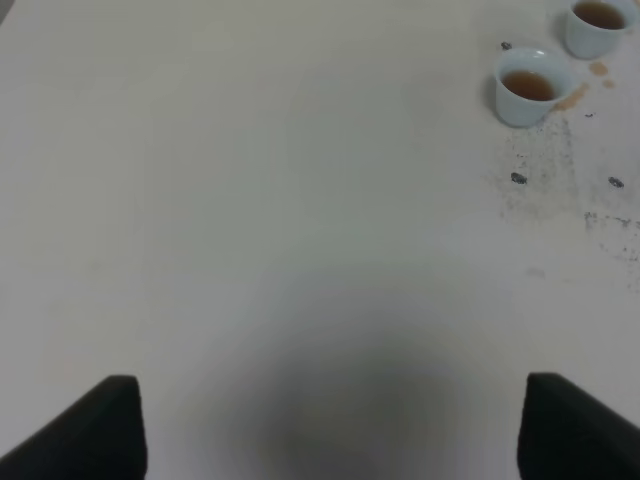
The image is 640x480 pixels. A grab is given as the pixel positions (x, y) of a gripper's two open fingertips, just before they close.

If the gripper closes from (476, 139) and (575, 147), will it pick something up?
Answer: No

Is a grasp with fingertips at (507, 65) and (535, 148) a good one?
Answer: Yes

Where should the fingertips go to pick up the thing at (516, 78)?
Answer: [[472, 86], [573, 122]]

